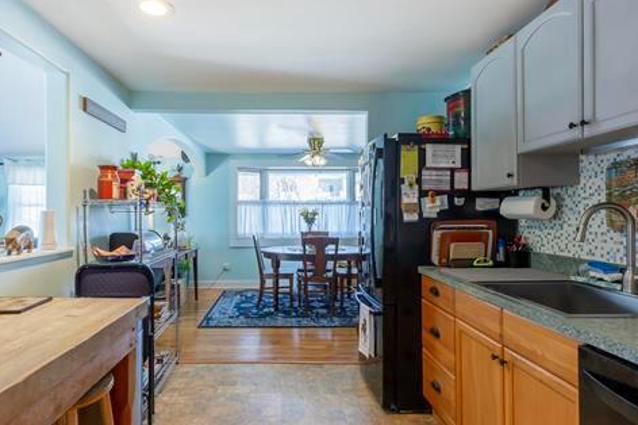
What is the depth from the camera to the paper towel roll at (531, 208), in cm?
197.1
